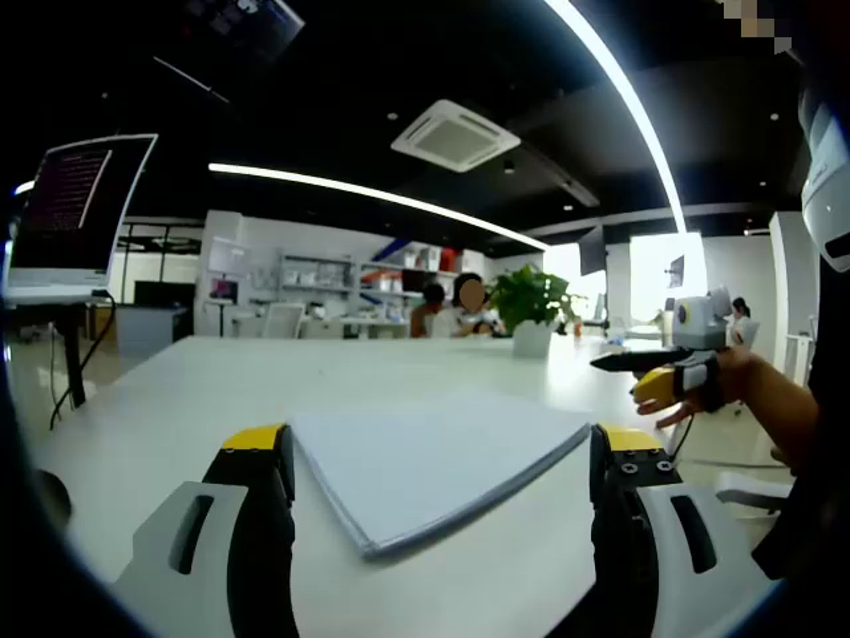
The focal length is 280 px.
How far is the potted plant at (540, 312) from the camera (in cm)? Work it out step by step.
Physical span ≈ 25.4 cm
Edges: (521, 270), (551, 337)
Apparent span = √((551 - 521)² + (337 - 270)²) = 73 px
Distance = focal length × physical span / apparent span = 280 × 25.4 / 73 = 97.4 cm
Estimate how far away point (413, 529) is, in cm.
12.9
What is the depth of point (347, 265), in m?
5.386
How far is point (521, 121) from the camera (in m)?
2.209
